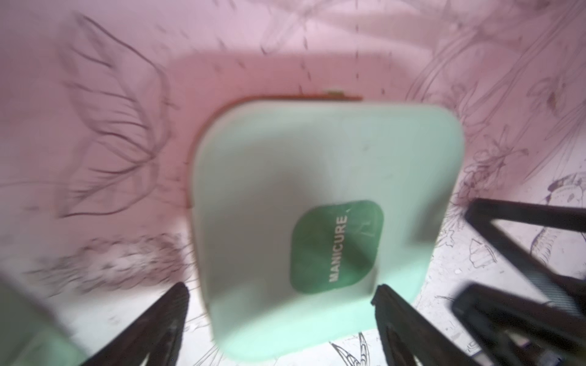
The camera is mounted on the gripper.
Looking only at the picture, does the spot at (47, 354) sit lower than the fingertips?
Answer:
yes
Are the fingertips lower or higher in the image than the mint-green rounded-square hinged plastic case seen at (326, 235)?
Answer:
lower
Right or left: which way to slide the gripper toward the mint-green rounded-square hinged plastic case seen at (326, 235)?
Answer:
right
